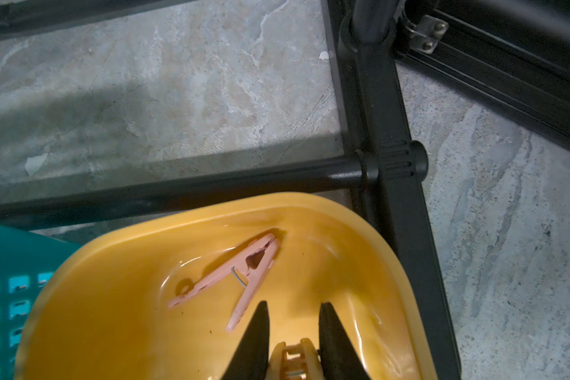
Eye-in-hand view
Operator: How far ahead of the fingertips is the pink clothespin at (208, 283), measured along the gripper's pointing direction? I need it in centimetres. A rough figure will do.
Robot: roughly 4 centimetres
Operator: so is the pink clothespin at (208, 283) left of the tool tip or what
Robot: yep
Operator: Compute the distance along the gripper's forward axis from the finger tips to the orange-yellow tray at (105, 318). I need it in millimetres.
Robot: roughly 16 millimetres
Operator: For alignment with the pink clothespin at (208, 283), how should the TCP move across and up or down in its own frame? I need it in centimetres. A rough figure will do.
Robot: left 5 centimetres and down 3 centimetres
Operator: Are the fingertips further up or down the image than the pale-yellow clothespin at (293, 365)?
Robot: up
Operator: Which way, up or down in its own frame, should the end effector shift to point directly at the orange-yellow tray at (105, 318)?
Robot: down
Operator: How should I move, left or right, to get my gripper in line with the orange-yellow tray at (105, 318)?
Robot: left
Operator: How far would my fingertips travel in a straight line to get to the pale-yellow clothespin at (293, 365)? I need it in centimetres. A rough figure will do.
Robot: roughly 2 centimetres
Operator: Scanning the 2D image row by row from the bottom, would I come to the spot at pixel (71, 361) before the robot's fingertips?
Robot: yep
